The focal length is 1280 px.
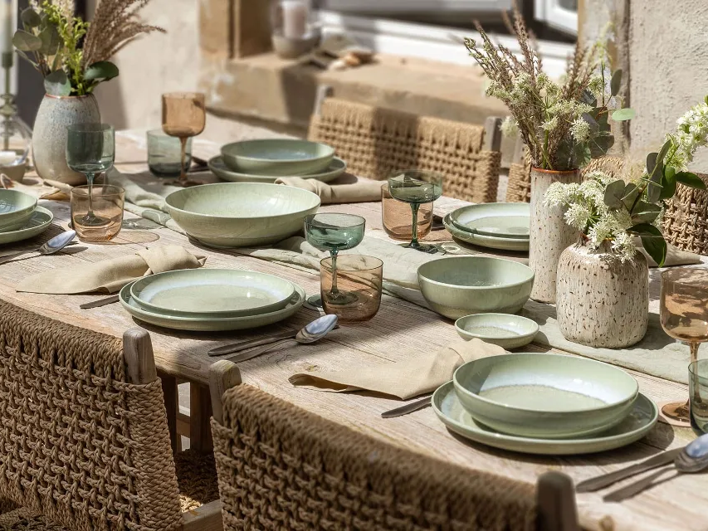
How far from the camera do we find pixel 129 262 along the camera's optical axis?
6.76 feet

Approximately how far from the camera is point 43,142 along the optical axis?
8.72 feet

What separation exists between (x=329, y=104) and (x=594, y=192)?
158 cm

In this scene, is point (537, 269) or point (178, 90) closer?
point (537, 269)

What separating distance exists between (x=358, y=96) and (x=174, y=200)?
1514 millimetres

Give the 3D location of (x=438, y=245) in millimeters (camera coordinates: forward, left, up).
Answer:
(2288, -151, 36)

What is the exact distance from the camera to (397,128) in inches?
121

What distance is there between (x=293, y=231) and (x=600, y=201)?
0.75 meters

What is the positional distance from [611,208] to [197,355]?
0.59m

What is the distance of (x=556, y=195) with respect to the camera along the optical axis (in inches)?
70.8

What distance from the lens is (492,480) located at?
111 centimetres

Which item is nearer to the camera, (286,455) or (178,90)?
(286,455)

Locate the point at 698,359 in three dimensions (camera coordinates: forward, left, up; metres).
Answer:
(1.65, -0.44, -0.12)

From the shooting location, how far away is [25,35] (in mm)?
2570

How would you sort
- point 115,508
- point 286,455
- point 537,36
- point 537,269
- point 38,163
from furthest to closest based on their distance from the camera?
point 537,36 → point 38,163 → point 537,269 → point 115,508 → point 286,455

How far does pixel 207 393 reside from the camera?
2.67 meters

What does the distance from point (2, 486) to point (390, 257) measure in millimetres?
768

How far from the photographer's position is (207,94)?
4.26 m

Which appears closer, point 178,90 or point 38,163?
point 38,163

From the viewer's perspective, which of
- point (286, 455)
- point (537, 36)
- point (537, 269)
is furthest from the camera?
point (537, 36)

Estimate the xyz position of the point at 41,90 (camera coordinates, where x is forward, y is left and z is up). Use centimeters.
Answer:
(469, 116, 65)

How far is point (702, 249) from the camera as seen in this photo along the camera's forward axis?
2.45 m

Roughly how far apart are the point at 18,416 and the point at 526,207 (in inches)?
45.0
